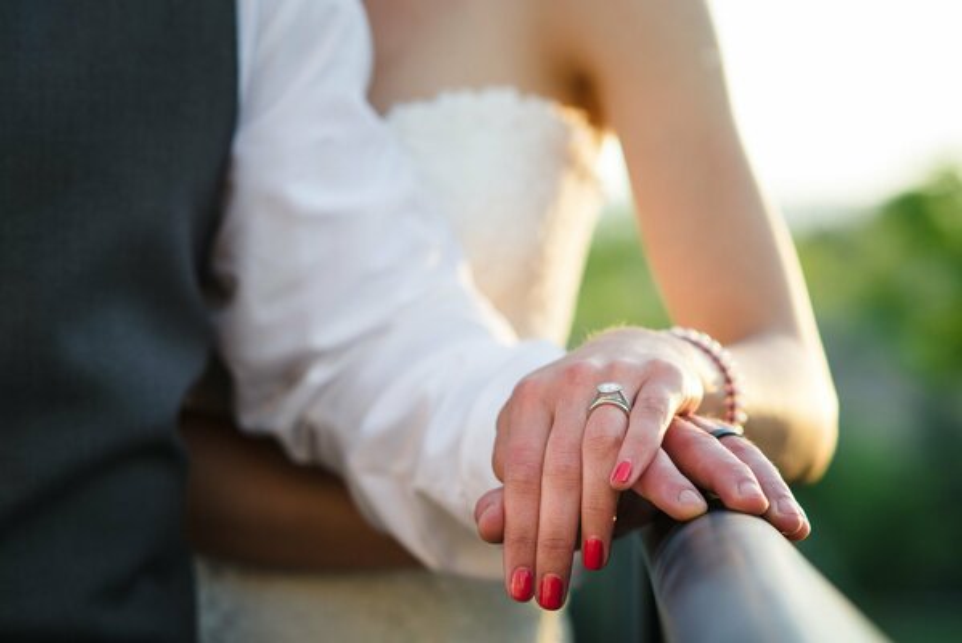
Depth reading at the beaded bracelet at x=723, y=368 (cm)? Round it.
Around 97 cm.
